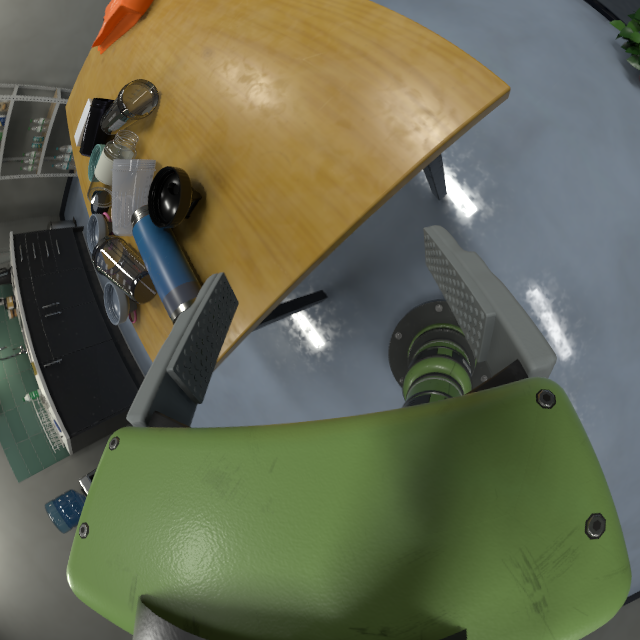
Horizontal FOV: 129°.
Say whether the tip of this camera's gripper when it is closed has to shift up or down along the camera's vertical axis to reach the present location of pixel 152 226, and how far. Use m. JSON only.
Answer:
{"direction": "up", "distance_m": 0.128}

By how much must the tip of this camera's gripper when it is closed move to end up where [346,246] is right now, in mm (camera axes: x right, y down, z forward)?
(102, -262, 950)

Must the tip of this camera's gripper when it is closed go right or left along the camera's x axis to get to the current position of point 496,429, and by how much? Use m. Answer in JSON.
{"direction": "right", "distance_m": 0.026}

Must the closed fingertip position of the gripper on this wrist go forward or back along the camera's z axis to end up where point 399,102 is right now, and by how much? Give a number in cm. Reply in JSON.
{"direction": "forward", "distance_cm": 10.4}

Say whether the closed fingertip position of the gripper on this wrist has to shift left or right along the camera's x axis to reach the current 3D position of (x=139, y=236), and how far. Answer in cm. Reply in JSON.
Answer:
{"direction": "left", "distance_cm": 30.4}

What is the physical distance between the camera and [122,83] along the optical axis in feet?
1.51

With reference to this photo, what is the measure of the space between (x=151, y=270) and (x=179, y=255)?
0.05 m

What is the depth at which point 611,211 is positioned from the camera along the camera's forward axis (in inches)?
23.00

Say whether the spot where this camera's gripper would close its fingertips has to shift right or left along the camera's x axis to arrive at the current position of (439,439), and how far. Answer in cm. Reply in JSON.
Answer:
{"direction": "right", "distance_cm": 1.7}

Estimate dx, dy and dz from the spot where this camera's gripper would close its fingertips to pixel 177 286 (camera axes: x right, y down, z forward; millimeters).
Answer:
(-217, -23, 248)

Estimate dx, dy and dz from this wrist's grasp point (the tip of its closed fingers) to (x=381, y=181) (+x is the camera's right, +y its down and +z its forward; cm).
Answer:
(6.6, -12.5, 14.0)

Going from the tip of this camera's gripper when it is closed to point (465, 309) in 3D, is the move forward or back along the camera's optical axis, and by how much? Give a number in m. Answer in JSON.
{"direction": "back", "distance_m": 0.053}

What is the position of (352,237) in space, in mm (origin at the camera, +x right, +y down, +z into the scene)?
(126, -321, 1074)

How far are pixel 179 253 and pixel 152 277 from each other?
5.9cm

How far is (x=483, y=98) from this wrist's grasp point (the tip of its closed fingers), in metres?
0.28

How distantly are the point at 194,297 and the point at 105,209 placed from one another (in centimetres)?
46.7

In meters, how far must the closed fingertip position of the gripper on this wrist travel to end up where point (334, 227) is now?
0.20

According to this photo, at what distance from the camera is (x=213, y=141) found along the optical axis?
36.9 cm

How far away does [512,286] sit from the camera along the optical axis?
84.6 centimetres

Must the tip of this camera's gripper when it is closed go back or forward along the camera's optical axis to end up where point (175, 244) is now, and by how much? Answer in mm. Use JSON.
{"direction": "forward", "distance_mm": 275}
